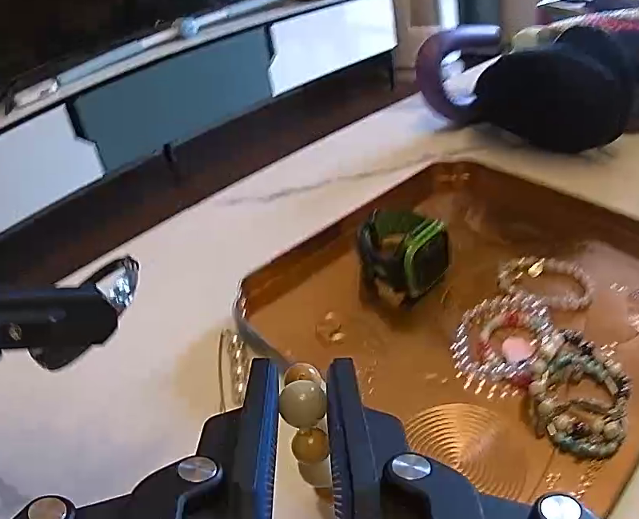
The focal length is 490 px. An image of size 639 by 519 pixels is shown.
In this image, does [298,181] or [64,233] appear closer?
[298,181]

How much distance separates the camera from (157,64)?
1121 millimetres

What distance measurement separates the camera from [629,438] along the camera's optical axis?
201 mm

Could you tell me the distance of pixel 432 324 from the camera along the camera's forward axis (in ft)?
0.951

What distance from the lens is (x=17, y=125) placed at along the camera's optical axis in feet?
3.055

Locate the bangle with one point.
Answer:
(120, 280)

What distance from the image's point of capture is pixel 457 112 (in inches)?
19.11

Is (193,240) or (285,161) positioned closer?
(193,240)

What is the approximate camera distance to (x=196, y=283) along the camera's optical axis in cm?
35.3

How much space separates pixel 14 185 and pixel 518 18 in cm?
206.0

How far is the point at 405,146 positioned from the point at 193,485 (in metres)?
0.448

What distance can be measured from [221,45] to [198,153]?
1.280 feet

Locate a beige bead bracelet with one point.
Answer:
(303, 405)

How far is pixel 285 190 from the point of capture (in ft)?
1.459

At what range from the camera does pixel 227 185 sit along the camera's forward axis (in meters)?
1.372

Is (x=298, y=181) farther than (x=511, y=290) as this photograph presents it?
Yes

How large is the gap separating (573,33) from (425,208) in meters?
0.251

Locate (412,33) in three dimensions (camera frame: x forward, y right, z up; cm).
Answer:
(171.9, 36.1, 85.7)

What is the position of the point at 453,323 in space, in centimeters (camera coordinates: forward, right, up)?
(28.7, 8.1, -3.9)
